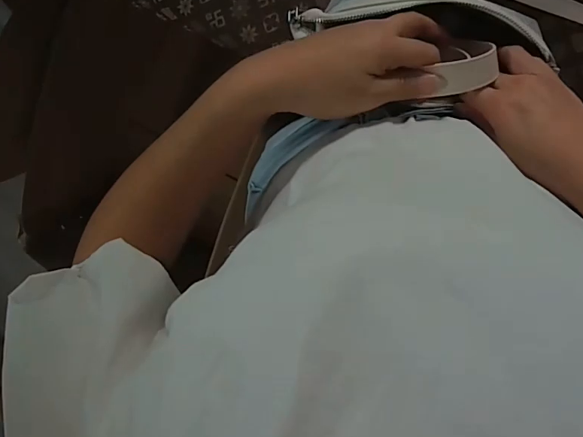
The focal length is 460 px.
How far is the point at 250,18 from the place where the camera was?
50.0cm

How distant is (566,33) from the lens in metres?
0.431

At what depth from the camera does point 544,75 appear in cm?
27.3

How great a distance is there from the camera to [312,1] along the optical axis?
1.582ft

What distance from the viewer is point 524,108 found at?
262mm

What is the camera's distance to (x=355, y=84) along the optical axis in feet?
0.867

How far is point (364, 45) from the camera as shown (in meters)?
0.259
